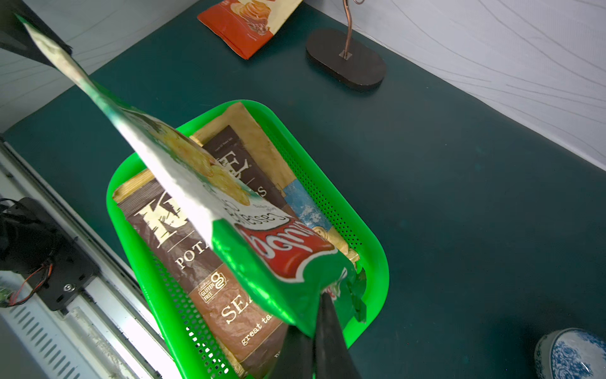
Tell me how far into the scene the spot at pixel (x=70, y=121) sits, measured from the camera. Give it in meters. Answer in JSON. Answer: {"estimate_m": 0.452}
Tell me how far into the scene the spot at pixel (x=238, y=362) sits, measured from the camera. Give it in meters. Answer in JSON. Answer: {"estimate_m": 0.257}
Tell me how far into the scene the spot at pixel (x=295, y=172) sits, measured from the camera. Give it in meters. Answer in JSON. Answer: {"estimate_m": 0.351}
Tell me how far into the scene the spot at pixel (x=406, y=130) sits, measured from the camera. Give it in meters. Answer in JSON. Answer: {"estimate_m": 0.491}
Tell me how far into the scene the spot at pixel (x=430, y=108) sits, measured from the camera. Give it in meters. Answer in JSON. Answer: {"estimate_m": 0.518}
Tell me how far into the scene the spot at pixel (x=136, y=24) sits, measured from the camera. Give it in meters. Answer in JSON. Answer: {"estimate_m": 0.535}
